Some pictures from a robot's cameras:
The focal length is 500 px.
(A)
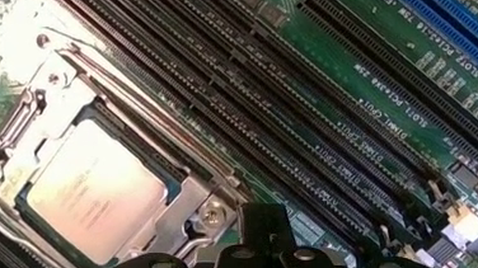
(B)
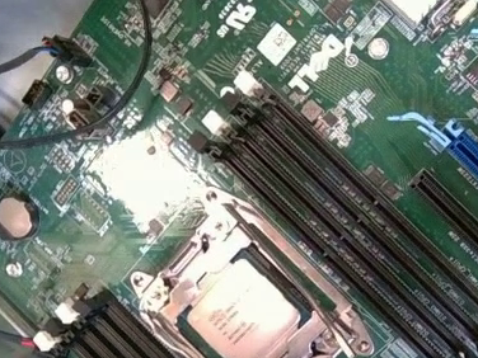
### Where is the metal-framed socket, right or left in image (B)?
right

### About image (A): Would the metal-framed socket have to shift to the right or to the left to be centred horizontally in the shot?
right

